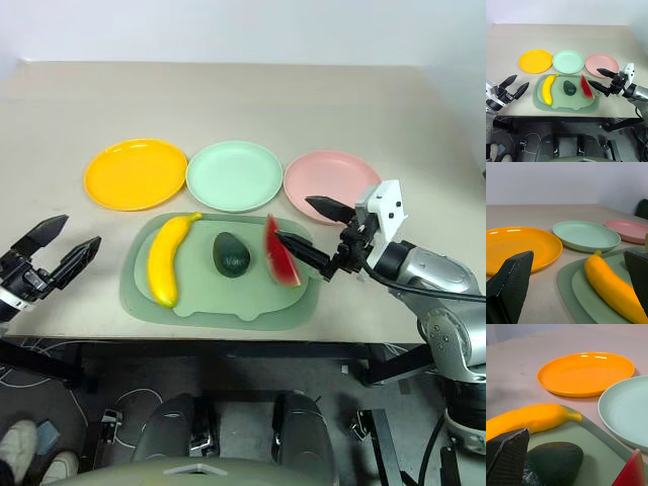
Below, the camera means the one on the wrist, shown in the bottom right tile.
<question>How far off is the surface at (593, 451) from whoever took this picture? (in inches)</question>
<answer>It's 11 inches away.</answer>
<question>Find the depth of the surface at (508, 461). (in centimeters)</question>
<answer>Estimated at 8 centimeters.</answer>
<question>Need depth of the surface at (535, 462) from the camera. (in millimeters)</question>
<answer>206 millimeters, roughly.</answer>
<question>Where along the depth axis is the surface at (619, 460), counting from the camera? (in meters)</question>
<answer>Roughly 0.25 meters from the viewpoint.</answer>
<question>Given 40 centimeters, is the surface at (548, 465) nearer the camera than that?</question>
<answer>yes</answer>
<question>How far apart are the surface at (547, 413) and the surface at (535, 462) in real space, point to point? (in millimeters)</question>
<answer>Roughly 107 millimeters in a straight line.</answer>
